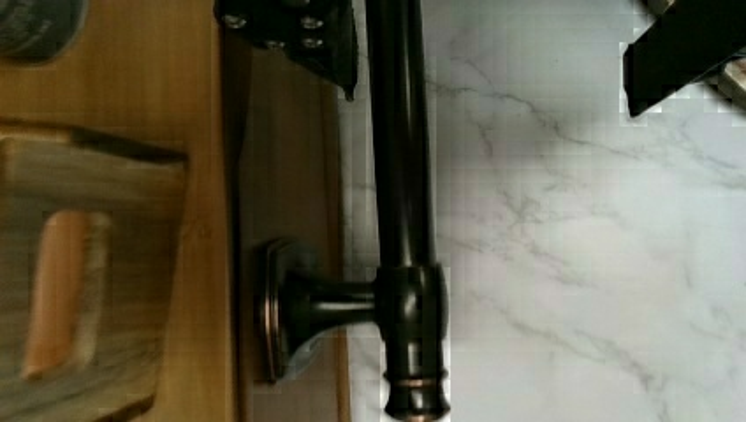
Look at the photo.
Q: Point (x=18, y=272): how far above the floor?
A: approximately 7.3 inches
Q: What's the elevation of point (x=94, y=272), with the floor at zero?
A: approximately 6.3 inches
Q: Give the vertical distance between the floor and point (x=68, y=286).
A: approximately 6.5 inches
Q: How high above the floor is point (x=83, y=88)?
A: approximately 5.0 inches
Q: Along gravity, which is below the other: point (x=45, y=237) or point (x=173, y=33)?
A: point (x=173, y=33)
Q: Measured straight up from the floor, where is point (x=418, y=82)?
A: approximately 3.2 inches
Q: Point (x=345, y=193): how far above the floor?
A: approximately 0.0 inches
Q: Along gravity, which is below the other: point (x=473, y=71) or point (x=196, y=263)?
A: point (x=473, y=71)
